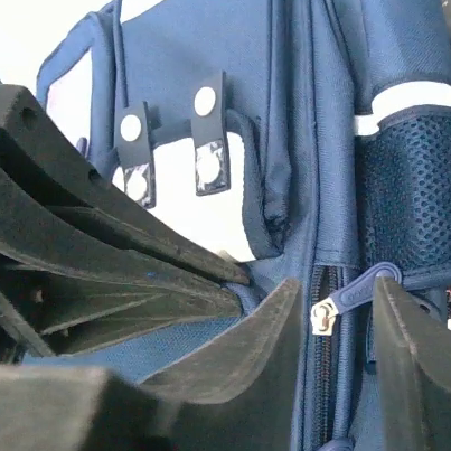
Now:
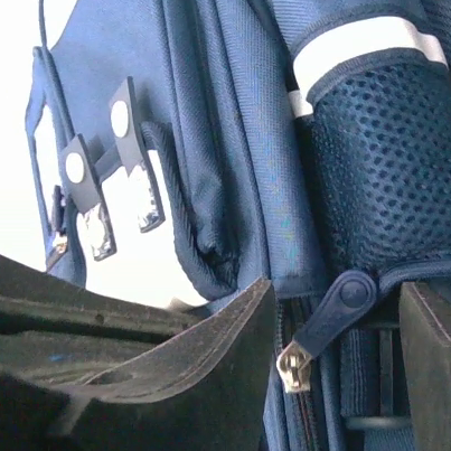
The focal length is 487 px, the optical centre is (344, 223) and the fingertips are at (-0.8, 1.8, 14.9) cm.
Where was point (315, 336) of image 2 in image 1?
[344, 300]
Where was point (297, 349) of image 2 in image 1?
[329, 303]
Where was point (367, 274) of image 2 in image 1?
[397, 267]
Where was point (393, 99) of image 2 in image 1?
[443, 139]
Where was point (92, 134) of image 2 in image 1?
[152, 104]
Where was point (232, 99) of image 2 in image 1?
[312, 110]
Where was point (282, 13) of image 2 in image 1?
[376, 61]
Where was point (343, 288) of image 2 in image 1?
[377, 273]
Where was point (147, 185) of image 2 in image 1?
[219, 158]
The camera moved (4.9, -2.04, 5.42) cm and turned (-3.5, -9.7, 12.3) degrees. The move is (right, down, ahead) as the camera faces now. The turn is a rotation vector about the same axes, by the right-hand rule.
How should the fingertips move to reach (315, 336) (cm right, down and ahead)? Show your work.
Same point in image 1: (344, 300)
Lens distortion: small
Corrected for the turn = (344, 300) rotated by (3.5, 9.7, -12.3) degrees = (440, 260)
Parallax in x = 440 - 315 = 125 px
Pixels from centre = 440 - 344 = 96 px
Depth = (focal length * move right - pixels from centre * move ahead) / parallax = (487 * 4.9 - 96 * 5.42) / 125 = (2386.3 - 520.32) / 125 = 1865.98 / 125 = 14.9 cm
Right of the camera = (x - centre x) * depth / focal length = (315 - 344) * 14.9 / 487 = -0.9 cm
Down from the camera = (y - centre y) * depth / focal length = (336 - 223) * 14.9 / 487 = 3.5 cm
From the fingertips = (right, down, depth) - fingertips = (-0.9, 3.5, 14.9) - (-0.8, 1.8, 14.9) = (-0.1, 1.7, 0.0) cm
Would closing now pinch that exact spot? maybe
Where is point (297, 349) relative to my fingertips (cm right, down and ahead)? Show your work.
Same point in image 1: (329, 303)
Lens distortion: small
Corrected for the turn = (329, 303) rotated by (3.5, 9.7, -12.3) degrees = (425, 266)
Parallax in x = 425 - 297 = 128 px
Pixels from centre = 425 - 344 = 81 px
Depth = (focal length * move right - pixels from centre * move ahead) / parallax = (487 * 4.9 - 81 * 5.42) / 128 = (2386.3 - 439.02) / 128 = 1947.28 / 128 = 15.2 cm
Right of the camera = (x - centre x) * depth / focal length = (297 - 344) * 15.2 / 487 = -1.5 cm
Down from the camera = (y - centre y) * depth / focal length = (349 - 223) * 15.2 / 487 = 3.9 cm
From the fingertips = (right, down, depth) - fingertips = (-1.5, 3.9, 15.2) - (-0.8, 1.8, 14.9) = (-0.7, 2.1, 0.3) cm
Would closing now pinch that exact spot? maybe
